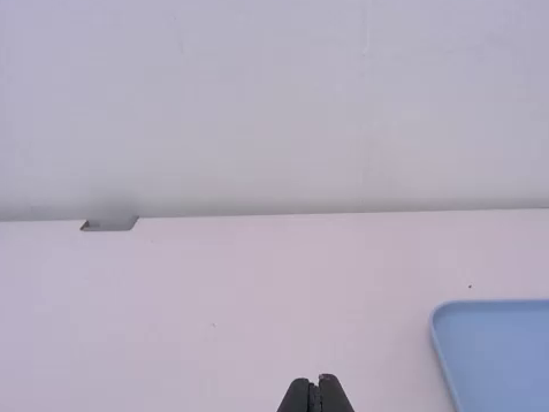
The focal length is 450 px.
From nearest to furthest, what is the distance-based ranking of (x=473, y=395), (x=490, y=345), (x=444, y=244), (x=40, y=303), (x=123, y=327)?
(x=473, y=395) → (x=490, y=345) → (x=123, y=327) → (x=40, y=303) → (x=444, y=244)

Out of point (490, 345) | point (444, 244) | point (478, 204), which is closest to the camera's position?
point (490, 345)

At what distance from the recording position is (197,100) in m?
0.547

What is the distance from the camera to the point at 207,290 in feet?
1.466

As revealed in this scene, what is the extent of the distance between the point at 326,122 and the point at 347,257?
0.554 feet

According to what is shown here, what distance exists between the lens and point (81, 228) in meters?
0.575

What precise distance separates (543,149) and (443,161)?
0.414 feet

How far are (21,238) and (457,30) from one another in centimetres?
55.7

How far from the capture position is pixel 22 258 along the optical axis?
0.517m

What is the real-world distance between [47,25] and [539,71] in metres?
0.551

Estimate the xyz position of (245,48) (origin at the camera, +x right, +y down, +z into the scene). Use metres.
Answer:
(-0.031, -0.174, 0.517)

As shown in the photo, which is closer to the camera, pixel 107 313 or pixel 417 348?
pixel 417 348

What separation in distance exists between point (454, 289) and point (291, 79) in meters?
0.293

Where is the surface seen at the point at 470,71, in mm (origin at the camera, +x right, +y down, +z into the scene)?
(225, -154, 511)

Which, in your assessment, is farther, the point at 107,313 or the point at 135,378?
the point at 107,313

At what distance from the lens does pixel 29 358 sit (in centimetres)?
37.7

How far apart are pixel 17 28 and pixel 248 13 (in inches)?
9.87

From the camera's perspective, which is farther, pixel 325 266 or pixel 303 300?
pixel 325 266

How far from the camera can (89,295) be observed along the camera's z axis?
1.474 ft

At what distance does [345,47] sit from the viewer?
0.509 m

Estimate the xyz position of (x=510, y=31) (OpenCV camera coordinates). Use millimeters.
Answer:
(260, -193, 489)

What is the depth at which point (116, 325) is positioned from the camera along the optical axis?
0.408 metres

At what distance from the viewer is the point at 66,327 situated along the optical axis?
1.343 feet
